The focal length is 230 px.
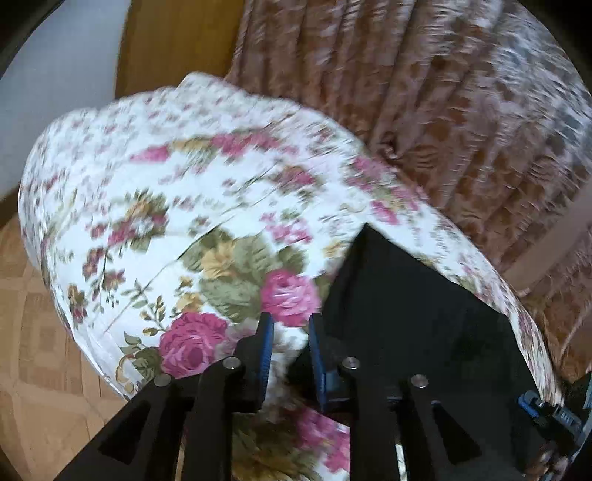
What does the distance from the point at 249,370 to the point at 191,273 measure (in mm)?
116

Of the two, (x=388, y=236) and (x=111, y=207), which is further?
(x=388, y=236)

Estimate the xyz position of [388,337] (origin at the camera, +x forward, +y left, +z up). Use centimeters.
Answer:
(19.2, -9.2, -7.6)

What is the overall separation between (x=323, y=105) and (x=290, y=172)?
31.1cm

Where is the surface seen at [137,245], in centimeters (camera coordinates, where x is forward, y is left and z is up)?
(15.9, 13.0, 1.0)

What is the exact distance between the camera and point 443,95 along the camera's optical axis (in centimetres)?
31.2

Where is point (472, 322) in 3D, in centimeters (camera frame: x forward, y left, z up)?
(24.8, -27.0, -9.7)

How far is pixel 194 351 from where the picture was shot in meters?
0.135

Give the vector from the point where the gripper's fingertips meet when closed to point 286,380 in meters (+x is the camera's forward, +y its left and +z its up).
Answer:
(0.018, 0.003, -0.055)

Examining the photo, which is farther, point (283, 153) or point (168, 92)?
point (168, 92)

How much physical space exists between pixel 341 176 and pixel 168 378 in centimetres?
39.7

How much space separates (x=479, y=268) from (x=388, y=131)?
0.392m

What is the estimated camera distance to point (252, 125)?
1.294ft

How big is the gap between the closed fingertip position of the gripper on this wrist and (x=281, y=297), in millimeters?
62

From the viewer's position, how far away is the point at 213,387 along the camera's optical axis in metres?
0.062

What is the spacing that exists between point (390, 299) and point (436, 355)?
89mm

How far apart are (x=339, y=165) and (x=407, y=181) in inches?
8.99

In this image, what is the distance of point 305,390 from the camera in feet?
0.482

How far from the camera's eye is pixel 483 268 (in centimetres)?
41.0

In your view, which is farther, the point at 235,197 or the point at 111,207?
the point at 235,197

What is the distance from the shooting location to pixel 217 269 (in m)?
0.181

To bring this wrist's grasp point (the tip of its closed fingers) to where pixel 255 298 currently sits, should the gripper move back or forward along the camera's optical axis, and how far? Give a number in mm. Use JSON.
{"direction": "forward", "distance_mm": 49}

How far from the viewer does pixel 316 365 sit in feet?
0.268

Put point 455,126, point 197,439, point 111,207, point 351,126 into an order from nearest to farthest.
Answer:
point 197,439, point 111,207, point 455,126, point 351,126

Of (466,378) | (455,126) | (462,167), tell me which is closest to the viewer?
(466,378)

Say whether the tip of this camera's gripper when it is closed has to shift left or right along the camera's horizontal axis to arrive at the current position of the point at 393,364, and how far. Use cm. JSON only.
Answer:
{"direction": "right", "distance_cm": 9.5}

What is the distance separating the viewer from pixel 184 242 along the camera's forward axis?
0.596ft
